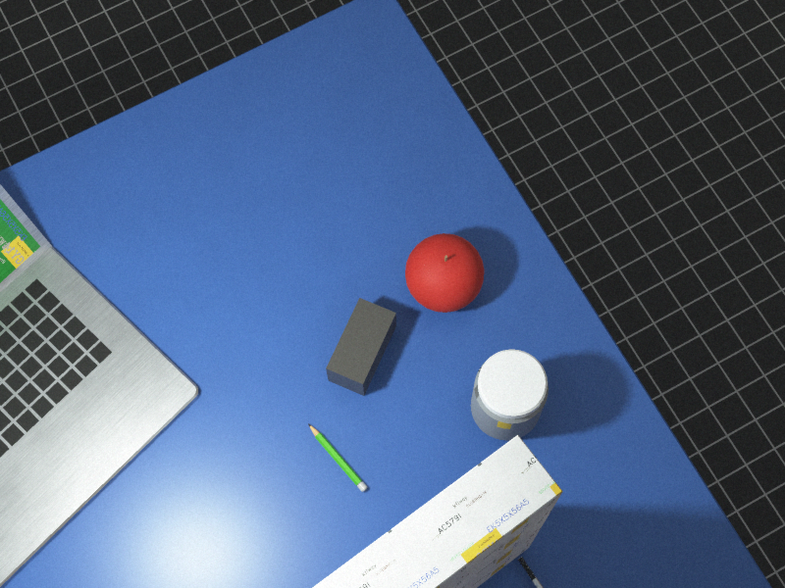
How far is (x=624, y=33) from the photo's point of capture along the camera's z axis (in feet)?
7.34

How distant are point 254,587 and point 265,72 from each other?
54.1 centimetres

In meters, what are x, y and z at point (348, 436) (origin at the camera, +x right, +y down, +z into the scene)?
(-0.042, 0.138, 1.302)

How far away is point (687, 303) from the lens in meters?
2.08

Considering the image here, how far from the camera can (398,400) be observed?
51.70 inches

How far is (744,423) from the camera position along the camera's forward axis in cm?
201.8

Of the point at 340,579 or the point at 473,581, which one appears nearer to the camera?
the point at 340,579

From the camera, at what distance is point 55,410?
1300 millimetres

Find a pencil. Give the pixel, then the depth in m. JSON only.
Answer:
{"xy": [339, 460], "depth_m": 1.287}

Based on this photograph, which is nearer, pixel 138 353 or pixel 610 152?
pixel 138 353

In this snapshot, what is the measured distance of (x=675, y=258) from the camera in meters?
2.10

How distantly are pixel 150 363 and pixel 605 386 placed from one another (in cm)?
44.6

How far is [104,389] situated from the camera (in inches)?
51.42

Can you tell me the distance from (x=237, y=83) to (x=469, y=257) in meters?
0.33

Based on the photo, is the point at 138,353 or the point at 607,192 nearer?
the point at 138,353

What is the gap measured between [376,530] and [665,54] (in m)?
1.23

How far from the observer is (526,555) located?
1263 mm

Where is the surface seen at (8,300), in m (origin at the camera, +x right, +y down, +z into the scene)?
(-0.382, 0.006, 1.337)
